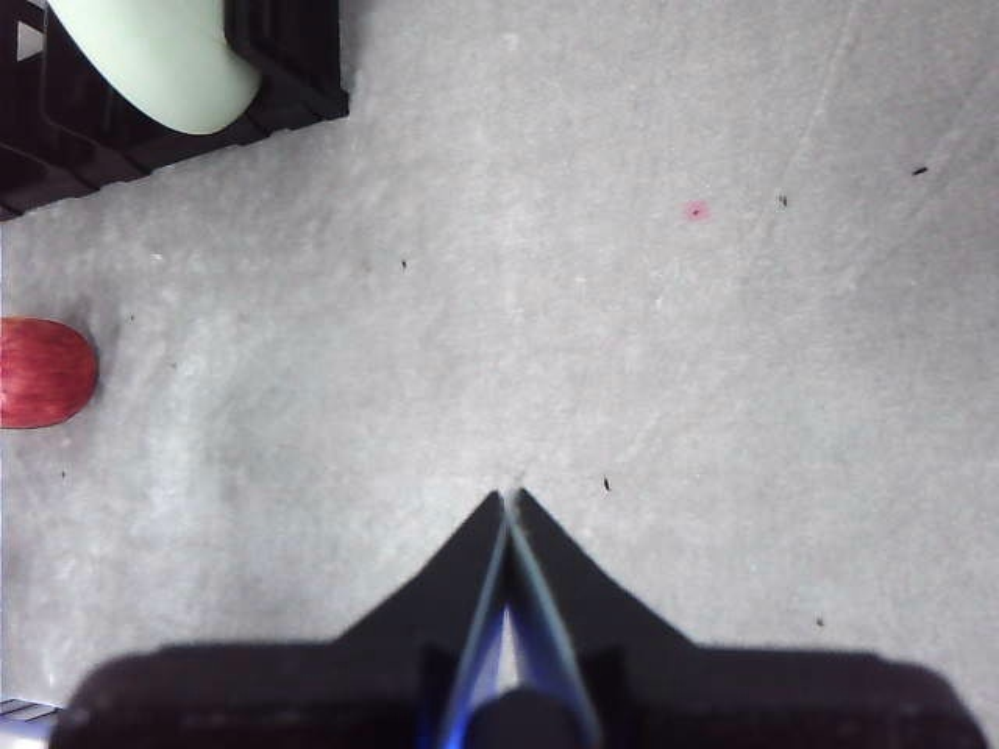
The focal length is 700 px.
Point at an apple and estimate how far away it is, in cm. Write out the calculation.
Pixel: (42, 370)
Edge pixels: (49, 320), (49, 426)
Size in the image = 426 - 320 = 106 px
Actual size ≈ 6.9 cm
Depth = focal length · actual size / size in the image = 700 · 6.9 / 106 = 45.6 cm
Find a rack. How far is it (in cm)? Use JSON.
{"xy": [289, 61], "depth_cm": 37.6}
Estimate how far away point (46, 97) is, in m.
0.405
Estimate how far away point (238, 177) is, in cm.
44.9
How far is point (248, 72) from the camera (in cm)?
37.3
